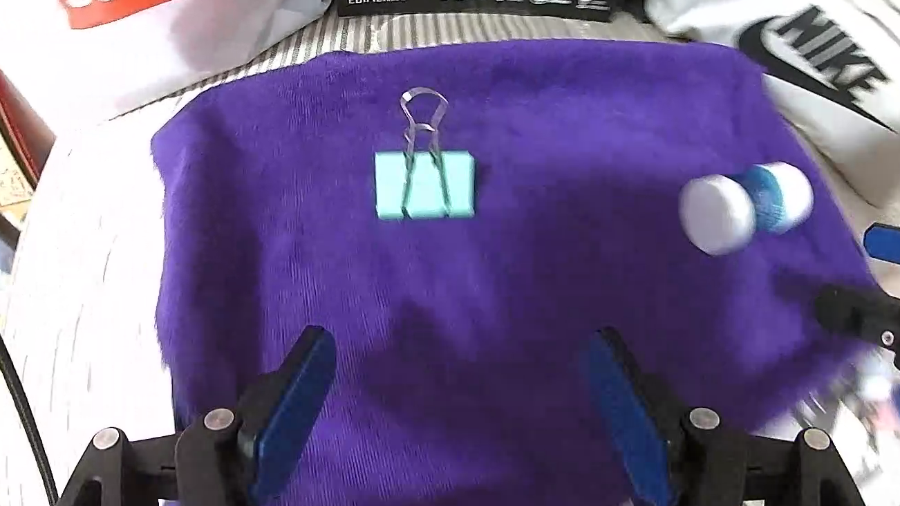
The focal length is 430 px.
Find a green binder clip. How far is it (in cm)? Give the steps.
Pixel: (416, 187)
Edges: (375, 155), (466, 151)
Size in the image = sqrt((466 - 375)^2 + (155 - 151)^2) = 91 px
True size ≈ 3.8 cm
Depth = focal length * true size / size in the image = 430 * 3.8 / 91 = 18.0 cm
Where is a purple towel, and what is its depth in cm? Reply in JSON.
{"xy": [458, 437], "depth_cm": 13.9}
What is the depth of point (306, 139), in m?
0.190
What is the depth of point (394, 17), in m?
0.265
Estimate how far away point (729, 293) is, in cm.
17.5
